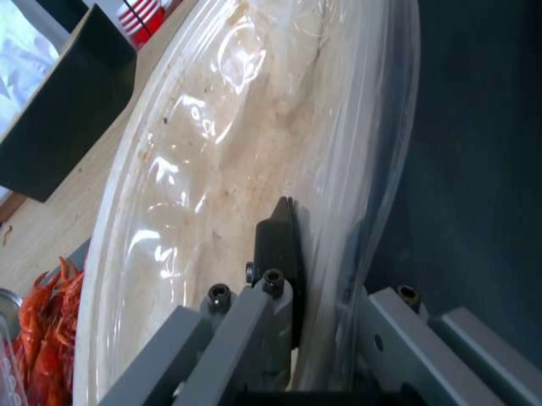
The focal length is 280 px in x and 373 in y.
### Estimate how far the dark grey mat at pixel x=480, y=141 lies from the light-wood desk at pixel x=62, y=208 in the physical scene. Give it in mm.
roughly 463 mm

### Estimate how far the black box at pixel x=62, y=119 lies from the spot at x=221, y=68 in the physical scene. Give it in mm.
roughly 310 mm

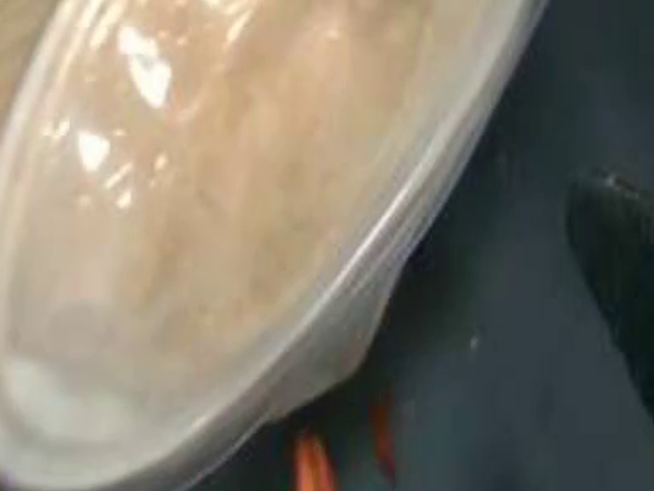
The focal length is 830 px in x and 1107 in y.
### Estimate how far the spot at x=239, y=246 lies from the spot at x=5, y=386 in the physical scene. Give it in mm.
roughly 82 mm

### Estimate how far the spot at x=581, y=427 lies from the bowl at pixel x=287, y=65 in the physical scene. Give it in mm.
roughly 127 mm

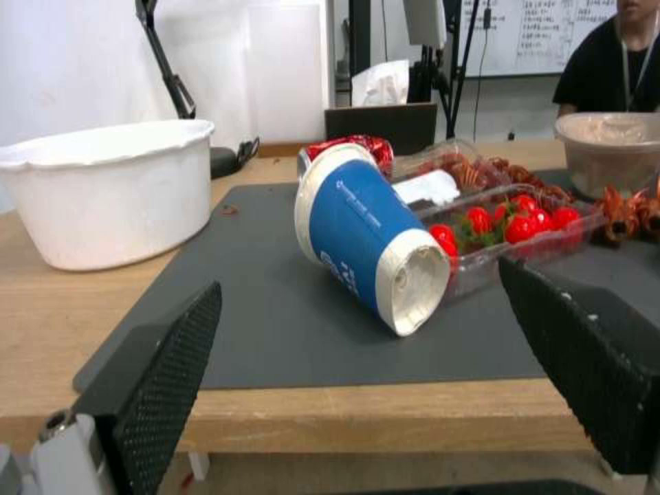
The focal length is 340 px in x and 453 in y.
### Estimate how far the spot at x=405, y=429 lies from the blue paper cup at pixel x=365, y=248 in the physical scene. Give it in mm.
roughly 88 mm

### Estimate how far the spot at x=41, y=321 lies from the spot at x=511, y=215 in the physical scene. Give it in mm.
roughly 416 mm

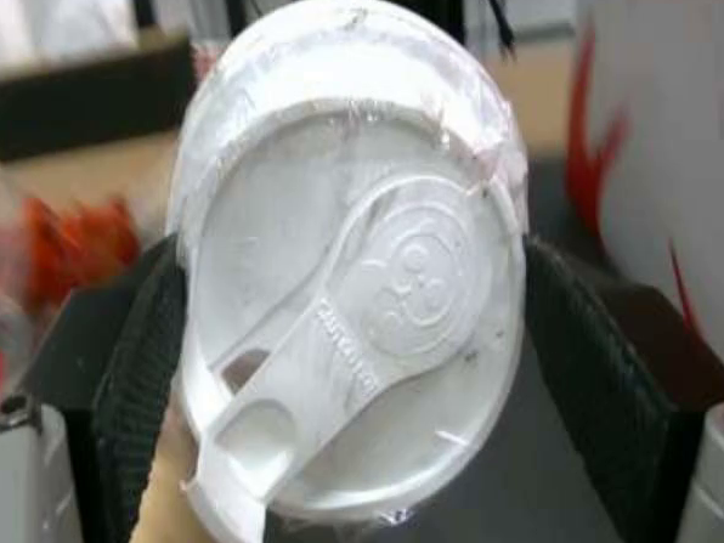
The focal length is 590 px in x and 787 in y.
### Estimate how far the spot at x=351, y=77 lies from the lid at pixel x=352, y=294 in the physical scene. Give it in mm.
roughly 32 mm

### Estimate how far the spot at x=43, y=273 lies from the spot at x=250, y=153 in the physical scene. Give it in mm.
roughly 153 mm

